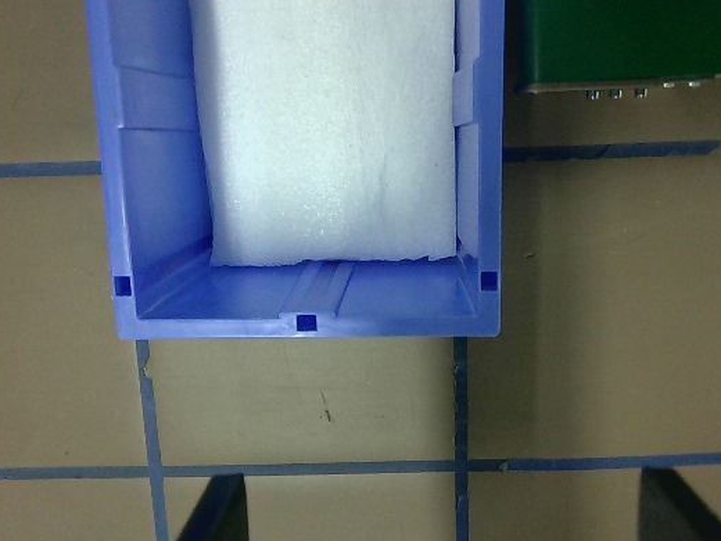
What's nearer the camera in this picture, the surface at 670,347 or the surface at 383,67? Tell me briefly.
The surface at 383,67 is nearer.
What's the straight distance from the surface at 670,347 over to the surface at 534,258 in centimeters? Tell me briefly.
Around 12.2 centimeters.
Estimate depth: the surface at 592,196. Measure in centimeters. Tell me briefly.
Depth: 44.3 centimeters.
What's the z-distance of the surface at 534,258 from the camera in centimeters? Tell me briefly.
Around 45.5 centimeters.
please estimate depth for the surface at 135,472
Measure in centimeters. Tell me briefly.
That's 50.8 centimeters.
